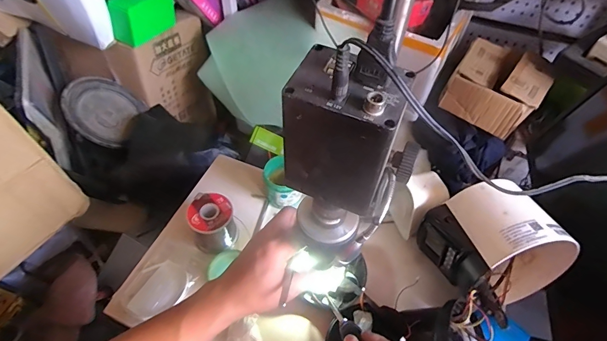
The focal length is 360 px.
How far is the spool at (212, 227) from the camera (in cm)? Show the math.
Edge pixels: (212, 192), (212, 254)
True span ~ 9.0 cm
Span in the image = 254 - 192 = 62 px
Depth = focal length * true span / span in the image = 360 * 9.0 / 62 = 52.3 cm
